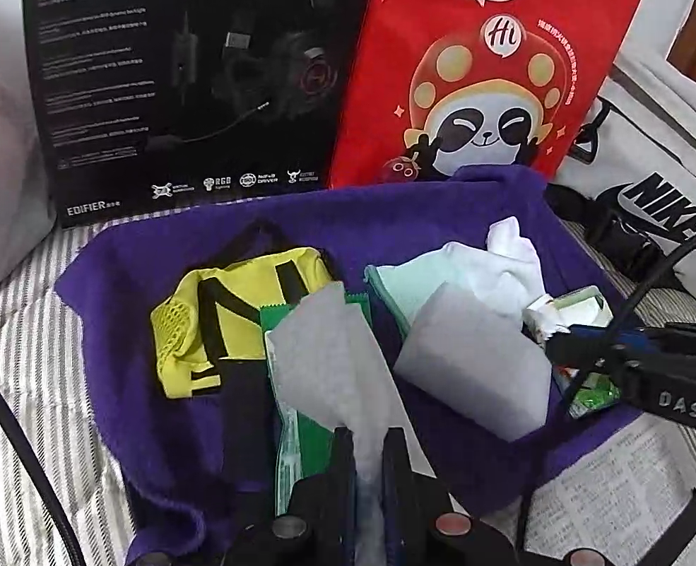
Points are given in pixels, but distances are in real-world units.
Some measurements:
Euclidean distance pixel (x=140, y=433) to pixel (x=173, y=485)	2.6 centimetres
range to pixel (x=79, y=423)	18.2 centimetres
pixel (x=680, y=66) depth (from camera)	46.1 centimetres
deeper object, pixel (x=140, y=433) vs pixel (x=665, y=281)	pixel (x=665, y=281)
